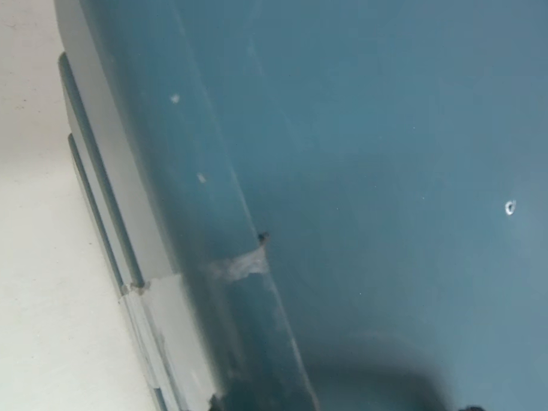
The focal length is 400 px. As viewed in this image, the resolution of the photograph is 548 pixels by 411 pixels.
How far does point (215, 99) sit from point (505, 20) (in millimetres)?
119

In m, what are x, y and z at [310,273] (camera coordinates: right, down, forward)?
(0.009, 0.014, 0.091)

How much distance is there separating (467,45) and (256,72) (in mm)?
80

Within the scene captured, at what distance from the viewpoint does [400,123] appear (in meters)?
0.109

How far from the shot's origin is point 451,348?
0.103m

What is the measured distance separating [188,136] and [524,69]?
0.129 metres

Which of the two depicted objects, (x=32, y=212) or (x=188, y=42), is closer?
(x=188, y=42)

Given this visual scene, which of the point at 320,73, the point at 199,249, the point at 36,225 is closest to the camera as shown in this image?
the point at 199,249

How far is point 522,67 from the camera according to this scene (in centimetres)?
13.7

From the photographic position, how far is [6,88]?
27.6 cm

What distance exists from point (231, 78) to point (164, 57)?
16 millimetres

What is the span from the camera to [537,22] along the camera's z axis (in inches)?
5.78

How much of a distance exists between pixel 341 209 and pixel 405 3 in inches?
2.62

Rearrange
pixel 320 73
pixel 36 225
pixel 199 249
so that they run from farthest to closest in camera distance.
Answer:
pixel 36 225, pixel 320 73, pixel 199 249

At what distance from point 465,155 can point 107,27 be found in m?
0.099

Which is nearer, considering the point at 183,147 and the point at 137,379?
the point at 183,147

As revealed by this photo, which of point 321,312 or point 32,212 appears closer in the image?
point 321,312

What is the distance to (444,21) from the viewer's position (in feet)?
0.407

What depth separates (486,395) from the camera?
0.339 feet

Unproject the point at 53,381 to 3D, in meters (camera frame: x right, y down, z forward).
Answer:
(-0.125, 0.096, 0.257)

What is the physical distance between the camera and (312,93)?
9.8cm

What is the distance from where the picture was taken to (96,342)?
26.7 cm

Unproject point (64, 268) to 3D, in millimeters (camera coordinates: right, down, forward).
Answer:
(-125, 36, 269)
